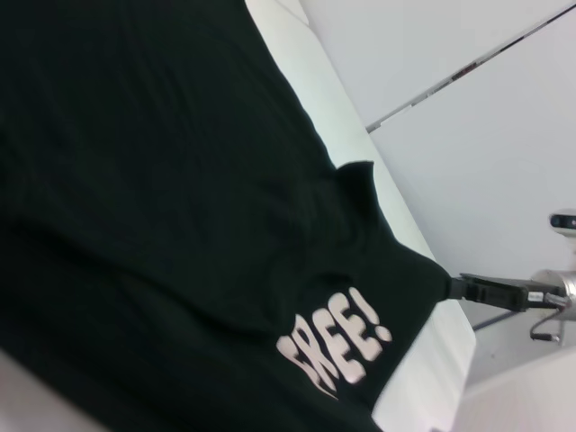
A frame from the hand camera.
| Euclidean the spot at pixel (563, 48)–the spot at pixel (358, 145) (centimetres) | 33.6 |
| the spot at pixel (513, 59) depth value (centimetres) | 85.2 |
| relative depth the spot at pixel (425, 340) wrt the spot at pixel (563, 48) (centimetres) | -21.9 |
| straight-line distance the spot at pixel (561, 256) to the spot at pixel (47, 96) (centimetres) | 81.7 |
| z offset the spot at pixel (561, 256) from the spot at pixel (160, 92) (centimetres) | 51.1 |
